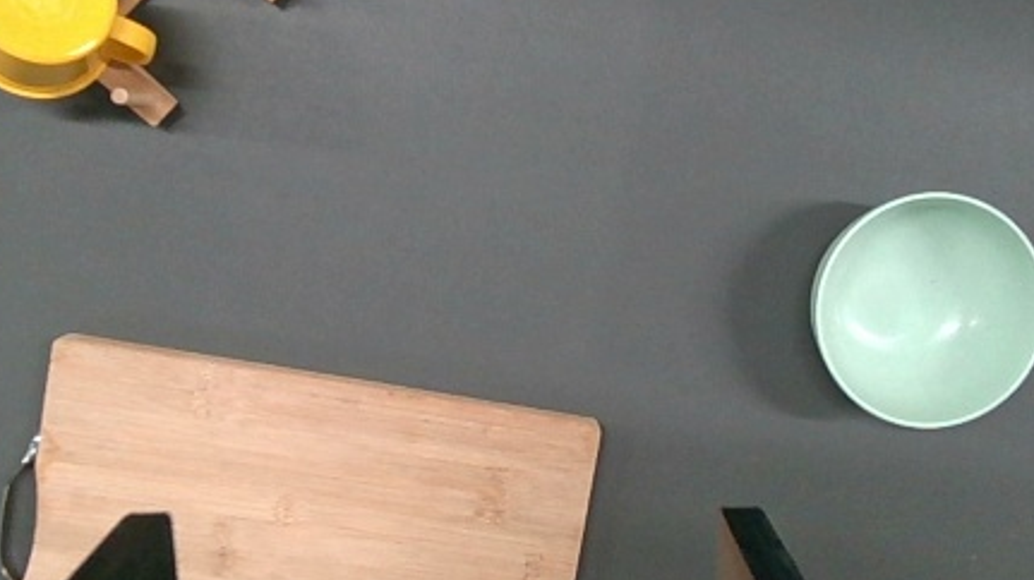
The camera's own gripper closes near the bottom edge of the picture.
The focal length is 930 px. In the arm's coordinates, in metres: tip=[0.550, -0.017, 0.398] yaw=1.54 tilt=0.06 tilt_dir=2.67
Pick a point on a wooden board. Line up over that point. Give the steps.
Wooden board: pixel (382, 538)
Going straight down, the gripper lands at: (476, 298)
Offset right in the picture ≈ -0.060 m
Offset up in the picture ≈ -0.144 m
Picture right, in the arm's axes = (cos(yaw), sin(yaw)) = (cos(1.54), sin(1.54)) = (0.031, 1.000)
Picture up, in the arm's axes = (-sin(yaw), cos(yaw)) = (-1.000, 0.031)
Move = offset right * picture right + offset up * picture up = -0.060 * (0.031, 1.000) + (-0.144) * (-1.000, 0.031) = (0.142, -0.064) m
New position = tip + move = (0.550, -0.017) + (0.142, -0.064) = (0.692, -0.081) m
Length of the move = sqrt(0.142^2 + (-0.064)^2) = 0.156 m
Lined up already (within 0.02 m)? 0.156 >= 0.02, so no
